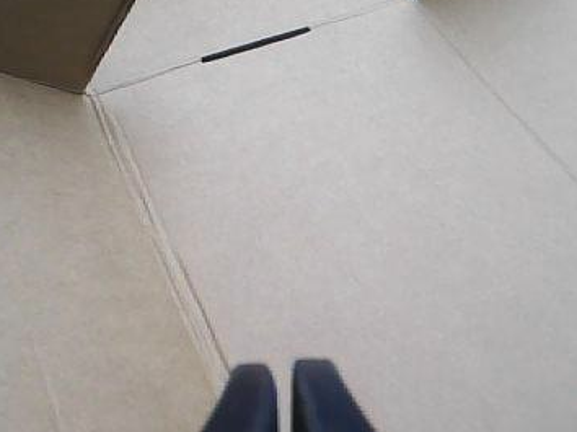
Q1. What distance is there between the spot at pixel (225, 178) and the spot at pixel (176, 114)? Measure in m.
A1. approx. 0.042 m

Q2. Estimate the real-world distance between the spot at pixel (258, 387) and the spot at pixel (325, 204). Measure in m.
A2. approx. 0.212 m

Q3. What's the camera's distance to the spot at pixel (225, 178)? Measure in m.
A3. approx. 0.328 m

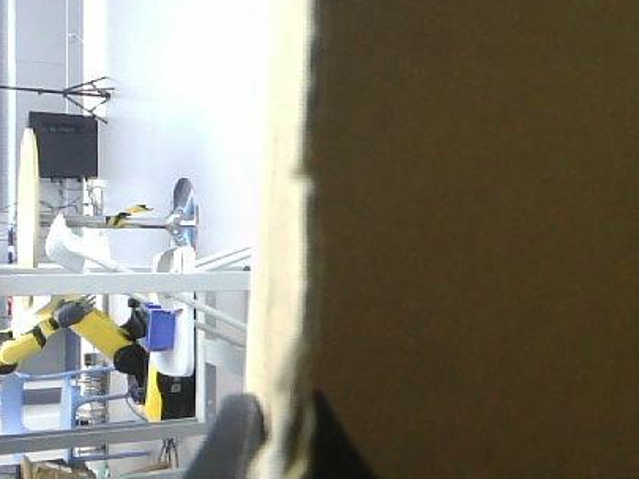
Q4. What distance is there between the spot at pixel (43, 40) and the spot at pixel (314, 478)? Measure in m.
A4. approx. 6.147 m

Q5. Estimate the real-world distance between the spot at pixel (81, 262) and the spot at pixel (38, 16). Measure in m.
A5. approx. 3.242 m

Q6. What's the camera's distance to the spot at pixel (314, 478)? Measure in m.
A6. approx. 0.089 m

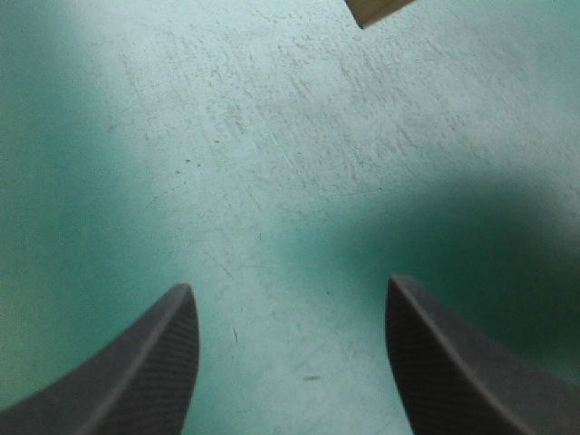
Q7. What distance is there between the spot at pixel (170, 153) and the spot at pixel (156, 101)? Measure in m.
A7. approx. 0.062 m

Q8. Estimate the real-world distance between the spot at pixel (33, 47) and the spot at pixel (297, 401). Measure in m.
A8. approx. 0.385 m

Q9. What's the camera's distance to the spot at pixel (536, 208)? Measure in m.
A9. approx. 0.322 m

